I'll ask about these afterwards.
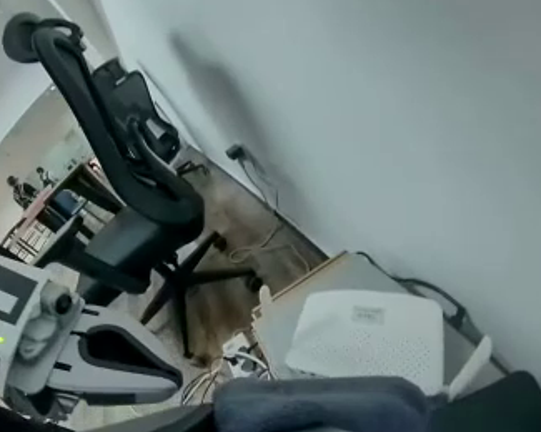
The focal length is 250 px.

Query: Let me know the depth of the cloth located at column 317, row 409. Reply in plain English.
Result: The camera sees the cloth located at column 317, row 409 at a depth of 71 mm.
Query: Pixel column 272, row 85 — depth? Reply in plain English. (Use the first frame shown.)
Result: Along the camera's viewing axis, pixel column 272, row 85 is 461 mm out.
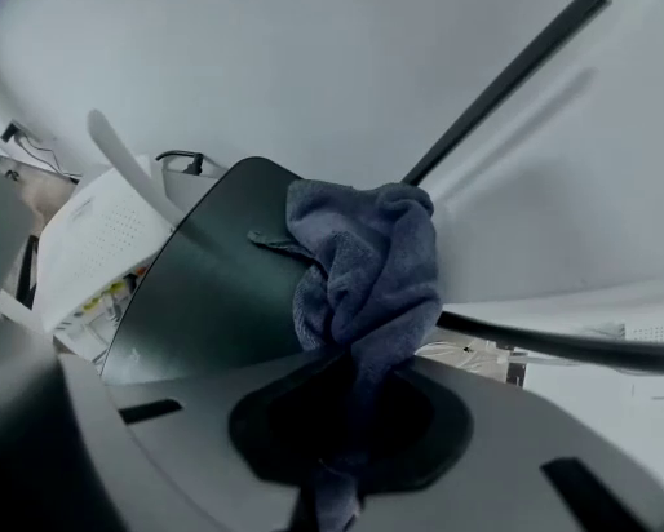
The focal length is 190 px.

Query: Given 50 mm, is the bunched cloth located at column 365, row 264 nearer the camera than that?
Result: No
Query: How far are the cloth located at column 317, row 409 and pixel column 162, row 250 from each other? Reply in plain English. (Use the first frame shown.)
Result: The distance of the cloth located at column 317, row 409 from pixel column 162, row 250 is about 697 mm.
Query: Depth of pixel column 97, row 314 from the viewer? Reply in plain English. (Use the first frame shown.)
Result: Along the camera's viewing axis, pixel column 97, row 314 is 180 mm out.
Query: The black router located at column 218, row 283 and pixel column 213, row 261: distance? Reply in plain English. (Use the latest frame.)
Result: From the black router located at column 218, row 283 to pixel column 213, row 261 it is 14 mm.
